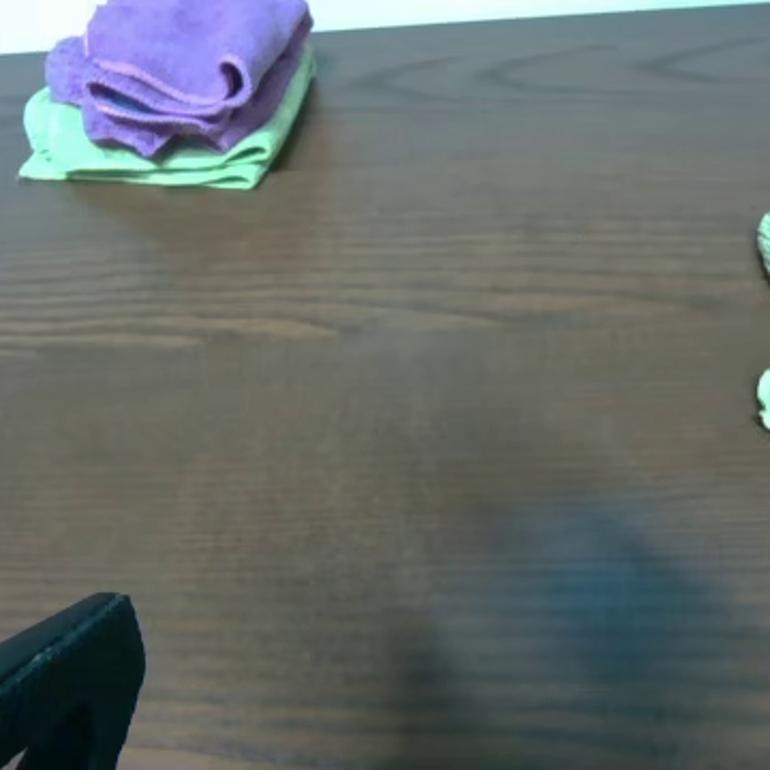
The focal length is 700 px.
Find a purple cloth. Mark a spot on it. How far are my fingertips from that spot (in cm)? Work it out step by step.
Where the fingertips would meet: at (442, 633), depth ≈ 9.5 cm
Purple cloth: at (182, 54), depth ≈ 36.2 cm
Forward = object depth − fingertip depth = 36.2 − 9.5 = 26.7 cm
Right of the fingertips ≈ -13.9 cm
Down from the fingertips ≈ -20.9 cm
Distance = √(forward² + right² + down²) = √(26.7² + (-13.9)² + (-20.9)²) = 36.6 cm
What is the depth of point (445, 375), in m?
0.297
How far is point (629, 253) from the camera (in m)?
0.349
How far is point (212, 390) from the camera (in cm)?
29.7
